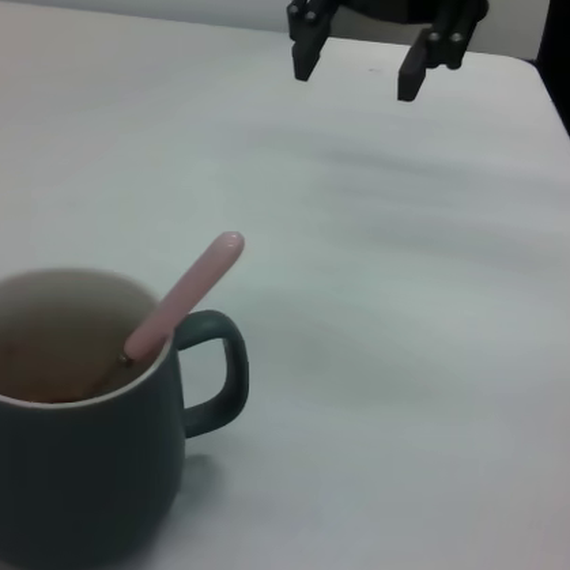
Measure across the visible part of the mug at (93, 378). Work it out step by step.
True span ≈ 10.7 cm
Edges: (93, 271), (93, 566)
Span in the image = 566 − 271 = 295 px
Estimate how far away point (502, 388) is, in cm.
40.2
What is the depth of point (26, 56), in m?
0.710
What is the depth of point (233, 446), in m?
0.360
